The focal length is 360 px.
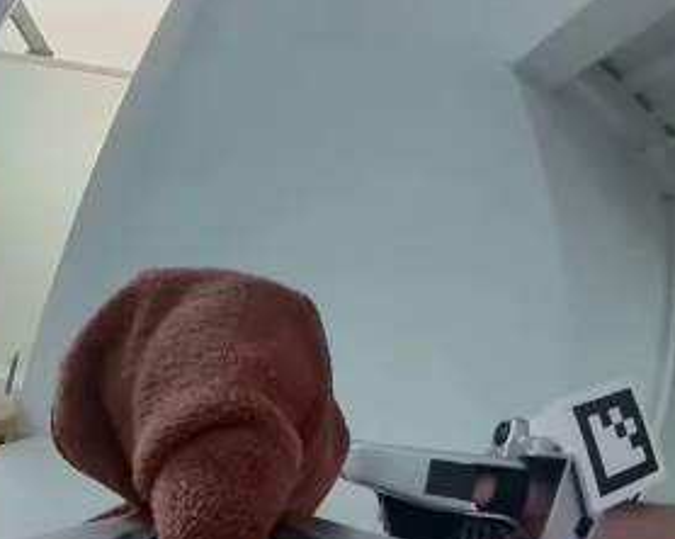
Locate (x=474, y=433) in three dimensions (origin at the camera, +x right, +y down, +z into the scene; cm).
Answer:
(43.3, 46.6, 106.7)

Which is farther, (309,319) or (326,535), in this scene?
(309,319)

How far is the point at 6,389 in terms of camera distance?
0.83 metres

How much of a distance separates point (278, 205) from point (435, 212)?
1.534 feet

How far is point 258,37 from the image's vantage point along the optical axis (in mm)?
1057

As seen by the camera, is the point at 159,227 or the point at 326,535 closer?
the point at 326,535

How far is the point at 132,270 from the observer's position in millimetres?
794

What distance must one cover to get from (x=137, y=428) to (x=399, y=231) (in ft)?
3.37

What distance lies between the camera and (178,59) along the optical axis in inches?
37.42

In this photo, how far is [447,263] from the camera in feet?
3.66

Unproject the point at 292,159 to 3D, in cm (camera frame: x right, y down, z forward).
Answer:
(-11.1, -30.0, 100.3)

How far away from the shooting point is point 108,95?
1.18 metres

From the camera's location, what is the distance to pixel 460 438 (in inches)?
41.11

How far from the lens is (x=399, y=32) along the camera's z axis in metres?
1.25

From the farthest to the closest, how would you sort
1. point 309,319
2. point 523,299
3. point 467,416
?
1. point 523,299
2. point 467,416
3. point 309,319

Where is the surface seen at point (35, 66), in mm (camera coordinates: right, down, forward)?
(-1135, -919, 1111)

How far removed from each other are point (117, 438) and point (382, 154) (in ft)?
3.63

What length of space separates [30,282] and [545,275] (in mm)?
1756

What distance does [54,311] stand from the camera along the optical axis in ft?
2.29

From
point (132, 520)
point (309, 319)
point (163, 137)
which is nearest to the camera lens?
point (132, 520)

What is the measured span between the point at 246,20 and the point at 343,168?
1.866ft

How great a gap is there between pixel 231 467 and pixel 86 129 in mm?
1486

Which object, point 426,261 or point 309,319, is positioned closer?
point 309,319
